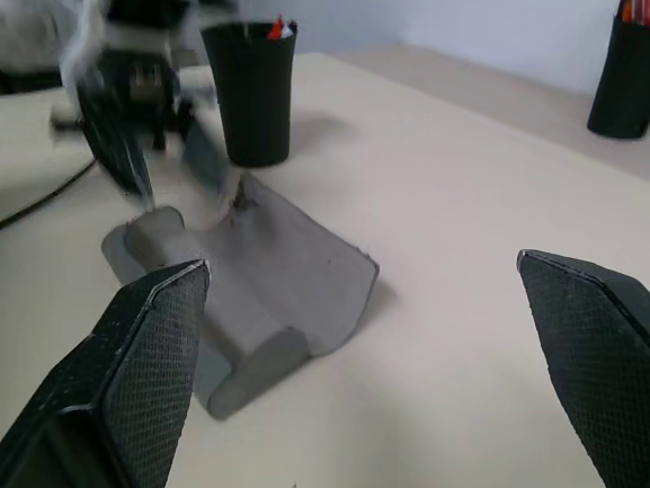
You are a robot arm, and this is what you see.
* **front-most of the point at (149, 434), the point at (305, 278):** point at (149, 434)
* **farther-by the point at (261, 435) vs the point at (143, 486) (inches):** 5.3
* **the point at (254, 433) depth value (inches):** 7.9
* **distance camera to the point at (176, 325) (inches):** 3.1
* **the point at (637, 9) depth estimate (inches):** 17.4
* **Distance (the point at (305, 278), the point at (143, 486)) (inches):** 8.5
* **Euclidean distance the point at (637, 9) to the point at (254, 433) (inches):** 20.8
